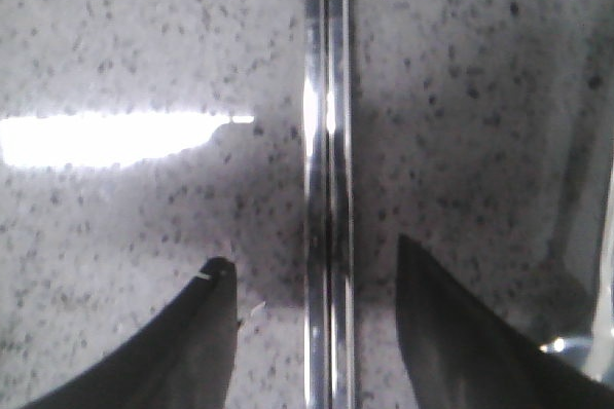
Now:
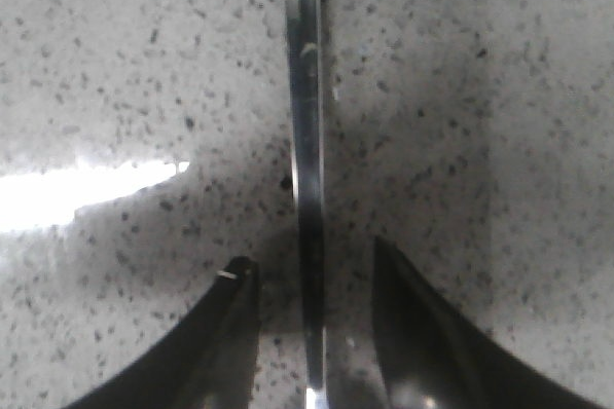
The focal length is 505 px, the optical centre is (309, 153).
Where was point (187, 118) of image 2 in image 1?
[515, 5]
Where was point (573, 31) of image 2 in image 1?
out of view
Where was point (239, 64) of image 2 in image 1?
out of view
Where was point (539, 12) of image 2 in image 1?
out of view
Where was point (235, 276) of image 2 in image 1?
on the gripper
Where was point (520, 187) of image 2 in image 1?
out of view
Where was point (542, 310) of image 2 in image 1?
out of view
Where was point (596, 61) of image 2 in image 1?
out of view
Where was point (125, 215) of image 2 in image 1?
[434, 99]
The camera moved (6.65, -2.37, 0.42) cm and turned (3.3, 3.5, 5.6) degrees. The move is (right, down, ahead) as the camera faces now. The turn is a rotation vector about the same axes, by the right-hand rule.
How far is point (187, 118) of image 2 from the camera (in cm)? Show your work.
In image 1: (515, 5)
Lens distortion: small
Without the rotation = (515, 5) rotated by (-3.3, -3.5, -5.6) degrees = (464, 22)
Shift in x = 464 - 187 = 277 px
Pixels from centre = 464 - 309 = 155 px
Depth = (focal length * move right - pixels from centre * move ahead) / shift = (505 * 6.65 - 155 * 0.42) / 277 = (3358.25 - 65.1) / 277 = 3293.15 / 277 = 11.9 cm
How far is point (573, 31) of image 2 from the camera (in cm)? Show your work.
In image 1: out of view, so can't triangulate
Depth by eye ~ 12.5 cm
